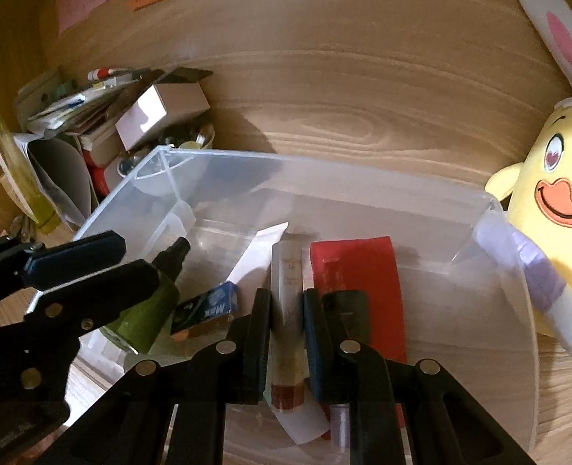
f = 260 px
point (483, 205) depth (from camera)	13.8 centimeters.
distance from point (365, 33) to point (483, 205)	15.7 centimeters.
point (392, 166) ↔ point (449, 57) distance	12.2 centimeters.
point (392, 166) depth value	23.4 centimeters.
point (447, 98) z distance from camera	16.7 centimeters.
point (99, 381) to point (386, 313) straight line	20.8 centimeters.
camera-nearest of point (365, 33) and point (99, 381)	Point (99, 381).
